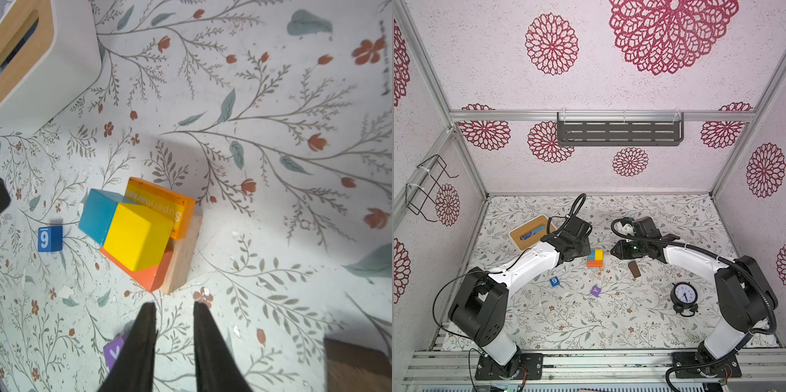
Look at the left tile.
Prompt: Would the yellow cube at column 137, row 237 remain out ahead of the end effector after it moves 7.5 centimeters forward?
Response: no

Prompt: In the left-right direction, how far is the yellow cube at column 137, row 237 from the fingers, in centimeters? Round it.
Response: From here, 2 centimeters left.

